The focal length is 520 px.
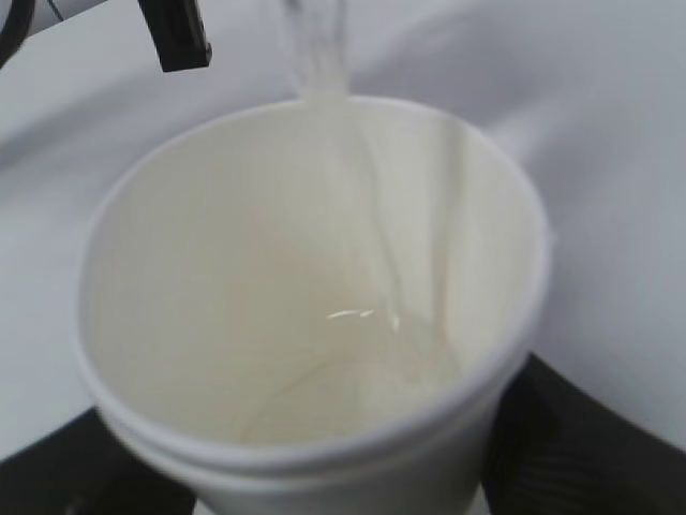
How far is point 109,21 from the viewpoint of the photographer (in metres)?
0.568

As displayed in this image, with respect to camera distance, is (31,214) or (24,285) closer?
(24,285)

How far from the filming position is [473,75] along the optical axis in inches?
11.73

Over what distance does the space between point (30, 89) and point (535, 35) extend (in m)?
0.431

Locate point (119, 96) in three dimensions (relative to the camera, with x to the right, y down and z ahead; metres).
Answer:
(-0.177, -0.111, 0.414)

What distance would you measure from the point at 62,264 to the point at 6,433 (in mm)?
95

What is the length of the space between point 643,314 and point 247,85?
0.289 m

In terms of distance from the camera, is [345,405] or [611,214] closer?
[345,405]

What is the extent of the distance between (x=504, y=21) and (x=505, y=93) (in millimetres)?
84

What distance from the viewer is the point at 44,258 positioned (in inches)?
11.06

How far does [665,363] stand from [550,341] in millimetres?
32

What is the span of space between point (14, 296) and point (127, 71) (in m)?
0.252

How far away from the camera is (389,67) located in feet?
1.087

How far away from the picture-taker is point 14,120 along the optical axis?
0.436 metres

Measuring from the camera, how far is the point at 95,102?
1.370 feet

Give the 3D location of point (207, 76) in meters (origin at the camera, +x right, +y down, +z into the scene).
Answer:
(-0.104, -0.121, 0.397)

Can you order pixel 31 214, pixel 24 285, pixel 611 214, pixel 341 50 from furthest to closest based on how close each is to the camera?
pixel 341 50, pixel 31 214, pixel 24 285, pixel 611 214

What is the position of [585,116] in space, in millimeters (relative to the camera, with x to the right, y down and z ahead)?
(111, -56, 246)

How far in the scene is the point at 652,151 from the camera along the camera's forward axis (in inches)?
8.63

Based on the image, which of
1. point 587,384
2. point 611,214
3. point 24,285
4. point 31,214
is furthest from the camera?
point 31,214

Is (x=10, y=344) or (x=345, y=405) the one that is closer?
(x=345, y=405)

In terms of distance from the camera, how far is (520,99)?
0.270m

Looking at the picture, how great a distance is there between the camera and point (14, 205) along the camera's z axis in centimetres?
33.2
